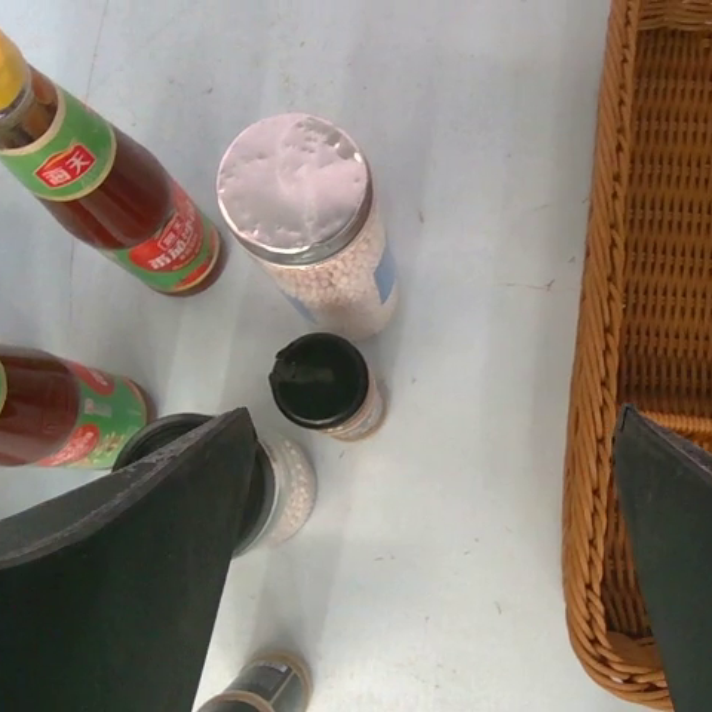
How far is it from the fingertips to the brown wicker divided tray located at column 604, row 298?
7.5 inches
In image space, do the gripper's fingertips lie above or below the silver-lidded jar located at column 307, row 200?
below
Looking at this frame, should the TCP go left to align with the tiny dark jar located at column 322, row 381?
yes
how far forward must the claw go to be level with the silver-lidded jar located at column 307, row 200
4.3 inches
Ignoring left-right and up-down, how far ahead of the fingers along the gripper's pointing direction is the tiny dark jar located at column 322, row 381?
3.1 inches
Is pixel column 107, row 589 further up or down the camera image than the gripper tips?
down
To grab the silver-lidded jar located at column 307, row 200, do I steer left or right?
left
